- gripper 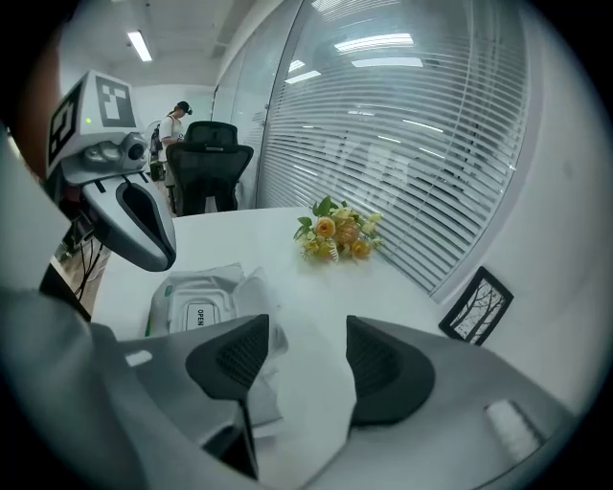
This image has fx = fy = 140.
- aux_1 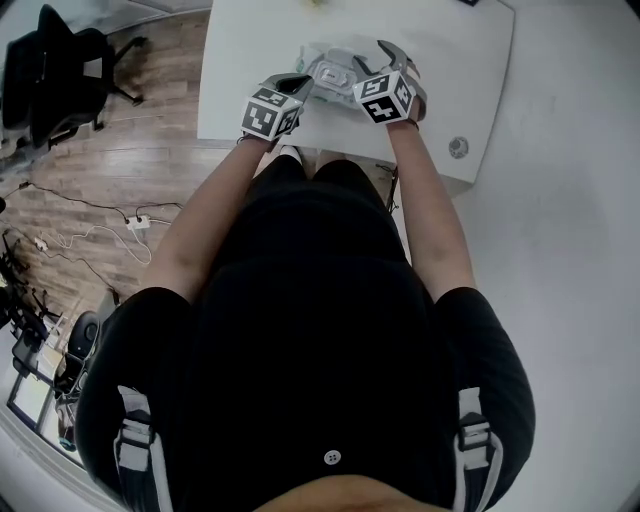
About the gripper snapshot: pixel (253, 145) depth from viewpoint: 943 mm
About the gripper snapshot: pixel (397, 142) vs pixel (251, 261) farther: Pixel (397, 142)
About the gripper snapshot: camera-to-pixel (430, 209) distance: 305 mm
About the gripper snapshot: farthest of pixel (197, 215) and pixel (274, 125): Pixel (274, 125)
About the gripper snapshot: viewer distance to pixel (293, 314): 195 mm
